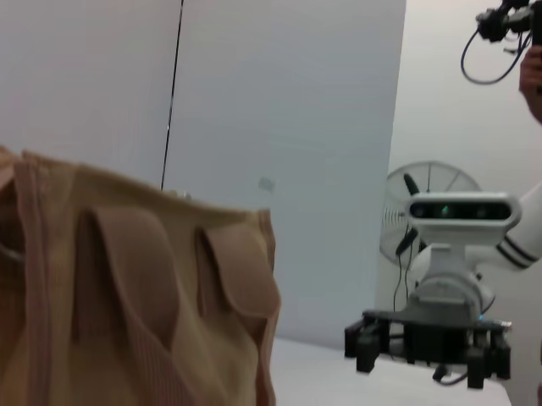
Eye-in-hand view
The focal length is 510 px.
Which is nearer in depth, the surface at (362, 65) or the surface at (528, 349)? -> Comparing the surface at (362, 65) with the surface at (528, 349), the nearer to the camera is the surface at (362, 65).
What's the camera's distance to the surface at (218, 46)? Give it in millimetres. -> The range from the camera to the surface at (218, 46) is 963 mm.
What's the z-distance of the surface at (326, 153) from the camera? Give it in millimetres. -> Seen from the camera, the surface at (326, 153) lies at a depth of 898 mm.
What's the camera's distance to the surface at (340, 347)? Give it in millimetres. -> The camera sees the surface at (340, 347) at a depth of 878 mm.
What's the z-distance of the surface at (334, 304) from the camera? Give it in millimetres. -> The scene depth at the surface at (334, 304) is 883 mm.
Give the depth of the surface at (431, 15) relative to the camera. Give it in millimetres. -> The camera sees the surface at (431, 15) at a depth of 2413 mm.
